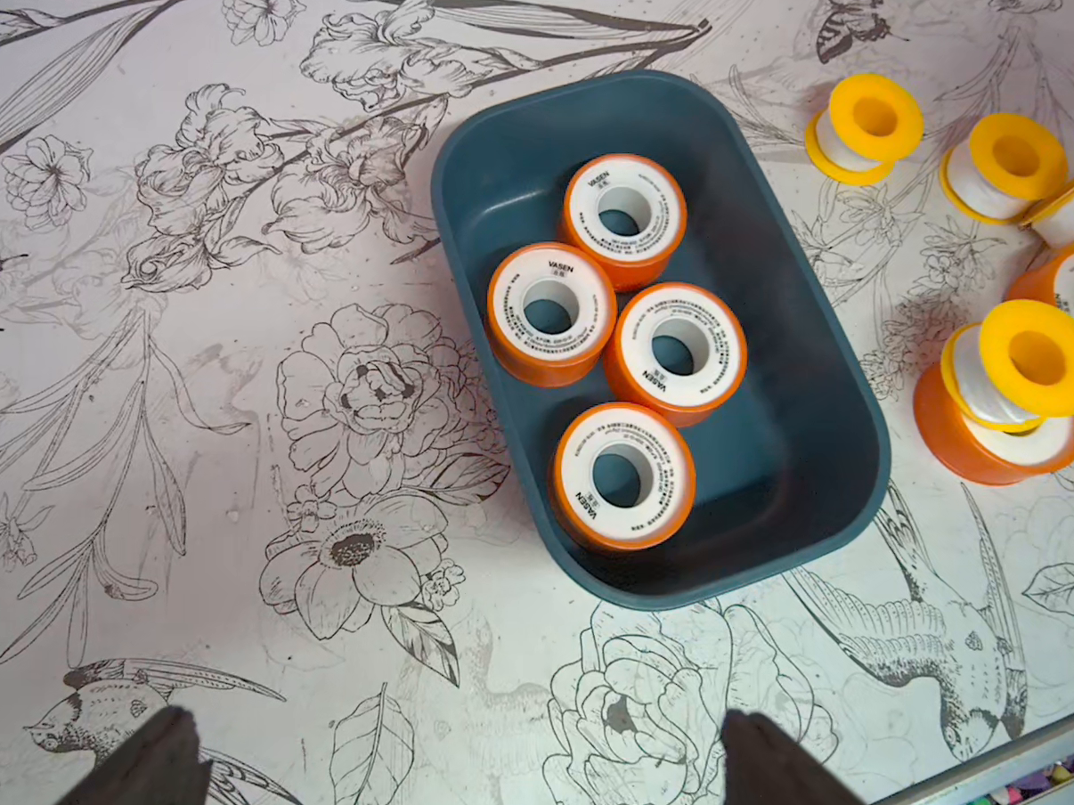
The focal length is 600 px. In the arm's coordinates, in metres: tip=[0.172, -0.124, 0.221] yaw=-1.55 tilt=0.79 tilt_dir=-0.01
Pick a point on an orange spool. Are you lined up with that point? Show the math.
Orange spool: at (960, 443)
Where the gripper would land, going straight down: (454, 658)
Error right in the image: about 0.264 m
Error up in the image: about 0.099 m
Image right, in the arm's axes = (cos(yaw), sin(yaw)) = (cos(-1.55), sin(-1.55)) = (0.021, -1.000)
Image up, in the arm's axes = (-sin(yaw), cos(yaw)) = (1.000, 0.021)
Move = error right * image right + error up * image up = 0.264 * (0.021, -1.000) + 0.099 * (1.000, 0.021) = (0.105, -0.262) m
New position = tip + move = (0.172, -0.124) + (0.105, -0.262) = (0.277, -0.386) m
Distance to move = sqrt(0.105^2 + (-0.262)^2) = 0.282 m
Lined up (within 0.02 m)? 0.282 >= 0.02, so no
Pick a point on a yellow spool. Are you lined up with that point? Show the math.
Yellow spool: at (871, 132)
Where the gripper would land, going straight down: (454, 658)
Error right in the image: about 0.261 m
Error up in the image: about 0.289 m
Image right, in the arm's axes = (cos(yaw), sin(yaw)) = (cos(-1.55), sin(-1.55)) = (0.021, -1.000)
Image up, in the arm's axes = (-sin(yaw), cos(yaw)) = (1.000, 0.021)
Move = error right * image right + error up * image up = 0.261 * (0.021, -1.000) + 0.289 * (1.000, 0.021) = (0.294, -0.255) m
New position = tip + move = (0.172, -0.124) + (0.294, -0.255) = (0.466, -0.379) m
Distance to move = sqrt(0.294^2 + (-0.255)^2) = 0.389 m
Lined up (within 0.02 m)? 0.389 >= 0.02, so no
